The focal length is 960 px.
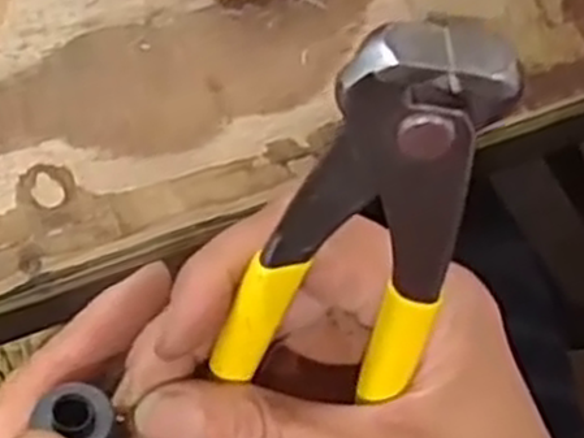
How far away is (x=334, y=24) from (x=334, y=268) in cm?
26.5

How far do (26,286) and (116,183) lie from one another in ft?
0.203

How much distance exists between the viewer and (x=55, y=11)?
458mm

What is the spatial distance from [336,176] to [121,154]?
9.72 inches

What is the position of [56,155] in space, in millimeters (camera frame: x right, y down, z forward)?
(-105, -29, 422)

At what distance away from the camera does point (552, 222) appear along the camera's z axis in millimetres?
1117

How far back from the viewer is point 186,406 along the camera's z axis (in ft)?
0.741

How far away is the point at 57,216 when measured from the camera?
1.336ft

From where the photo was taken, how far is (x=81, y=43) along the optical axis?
453 millimetres

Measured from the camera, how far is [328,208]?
20.5cm

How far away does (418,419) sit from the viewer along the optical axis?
0.772ft

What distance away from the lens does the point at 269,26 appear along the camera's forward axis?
1.543 feet

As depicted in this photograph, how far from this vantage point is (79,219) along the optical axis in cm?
40.8

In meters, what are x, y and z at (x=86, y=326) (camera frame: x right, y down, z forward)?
(-0.051, 0.027, 0.233)

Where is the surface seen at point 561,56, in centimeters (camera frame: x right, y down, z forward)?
(11.5, -7.1, 47.3)
